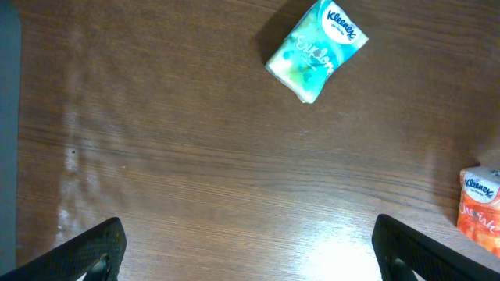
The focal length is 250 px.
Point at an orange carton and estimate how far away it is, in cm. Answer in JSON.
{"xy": [478, 223], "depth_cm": 25.4}
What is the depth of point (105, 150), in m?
0.255
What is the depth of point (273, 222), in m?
0.280
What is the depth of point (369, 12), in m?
0.232
